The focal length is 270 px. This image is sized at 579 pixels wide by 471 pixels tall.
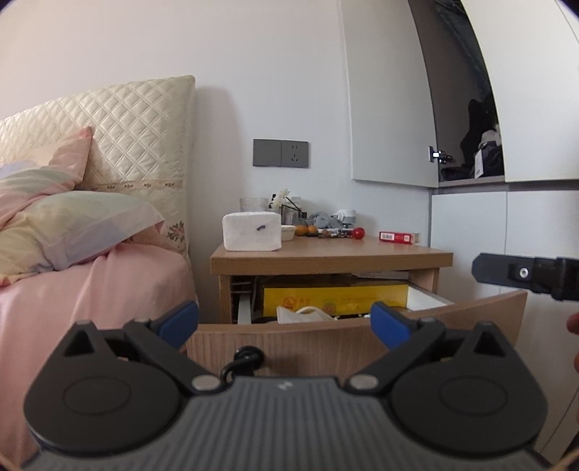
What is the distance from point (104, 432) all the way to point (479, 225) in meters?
0.873

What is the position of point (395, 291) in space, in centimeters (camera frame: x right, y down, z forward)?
(19.9, 9.3, 46.4)

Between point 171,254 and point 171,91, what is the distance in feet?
1.533

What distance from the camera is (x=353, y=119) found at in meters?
0.806

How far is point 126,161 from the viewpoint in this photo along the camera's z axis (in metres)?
0.597

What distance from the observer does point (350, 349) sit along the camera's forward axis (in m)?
0.208

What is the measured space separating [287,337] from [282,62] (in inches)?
35.00

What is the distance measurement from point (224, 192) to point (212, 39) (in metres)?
0.570

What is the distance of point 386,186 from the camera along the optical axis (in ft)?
2.851

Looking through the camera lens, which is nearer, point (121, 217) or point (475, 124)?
point (121, 217)

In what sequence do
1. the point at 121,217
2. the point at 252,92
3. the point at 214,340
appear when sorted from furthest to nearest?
the point at 252,92 → the point at 121,217 → the point at 214,340

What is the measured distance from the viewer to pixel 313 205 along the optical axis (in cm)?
83.8

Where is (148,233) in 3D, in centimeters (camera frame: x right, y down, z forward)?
(-36.0, -2.1, 62.3)

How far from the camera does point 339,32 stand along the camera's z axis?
77.8 cm

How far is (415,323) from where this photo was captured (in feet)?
0.310

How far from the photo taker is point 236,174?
78.9 centimetres

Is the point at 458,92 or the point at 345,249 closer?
the point at 345,249

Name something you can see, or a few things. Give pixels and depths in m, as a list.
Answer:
- white face mask (302, 314): 0.397 m
- white tissue pack (252, 231): 0.407 m
- red pack (398, 237): 0.559 m
- counter (326, 255): 0.382 m
- long yellow box (335, 295): 0.436 m
- red ball (358, 233): 0.634 m
